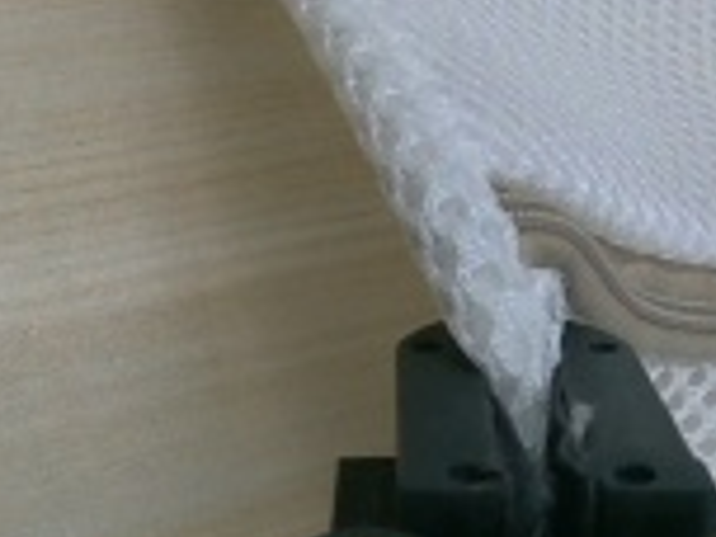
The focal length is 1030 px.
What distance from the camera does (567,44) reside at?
0.168 m

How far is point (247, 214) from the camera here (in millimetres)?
139

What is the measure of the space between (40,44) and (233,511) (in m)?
0.065

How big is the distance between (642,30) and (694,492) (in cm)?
11.8

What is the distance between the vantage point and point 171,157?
13.8 cm

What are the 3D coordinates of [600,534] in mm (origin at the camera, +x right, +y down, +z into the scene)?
(18, 20, 75)

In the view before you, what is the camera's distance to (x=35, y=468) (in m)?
0.118

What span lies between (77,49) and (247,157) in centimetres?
2.6

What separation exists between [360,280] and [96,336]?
0.119 feet

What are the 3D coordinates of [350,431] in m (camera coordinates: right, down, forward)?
(-0.001, 0.021, 0.133)

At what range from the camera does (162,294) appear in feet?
0.429

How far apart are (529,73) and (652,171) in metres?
0.024

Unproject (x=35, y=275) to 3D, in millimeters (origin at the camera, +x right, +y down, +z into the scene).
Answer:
(-39, 1, 126)

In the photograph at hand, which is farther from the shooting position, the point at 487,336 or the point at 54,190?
the point at 54,190

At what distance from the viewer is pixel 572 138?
151 millimetres

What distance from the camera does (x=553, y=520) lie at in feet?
0.281

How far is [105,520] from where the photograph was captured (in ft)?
0.389

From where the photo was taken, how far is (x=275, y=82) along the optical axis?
0.148 m
